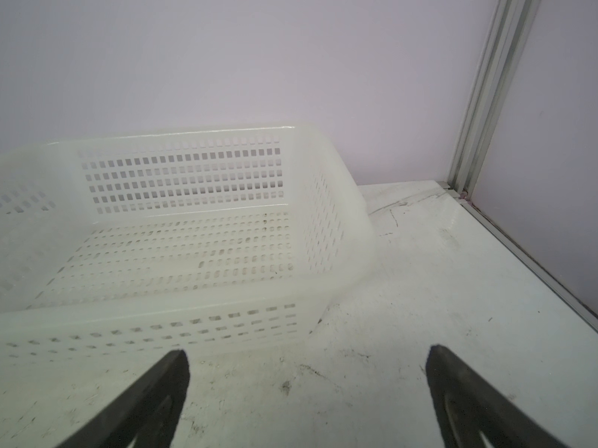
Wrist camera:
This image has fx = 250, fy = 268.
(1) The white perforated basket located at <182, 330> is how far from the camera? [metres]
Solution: 0.148 metres, roughly.
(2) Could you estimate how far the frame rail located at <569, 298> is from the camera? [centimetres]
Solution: Roughly 23.8 centimetres.
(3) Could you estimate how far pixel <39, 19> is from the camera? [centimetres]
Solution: I'd estimate 29.3 centimetres.
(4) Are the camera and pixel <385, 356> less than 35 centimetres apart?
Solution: yes
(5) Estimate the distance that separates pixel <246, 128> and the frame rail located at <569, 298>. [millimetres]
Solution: ~380 millimetres
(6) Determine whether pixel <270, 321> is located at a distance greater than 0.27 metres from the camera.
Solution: no
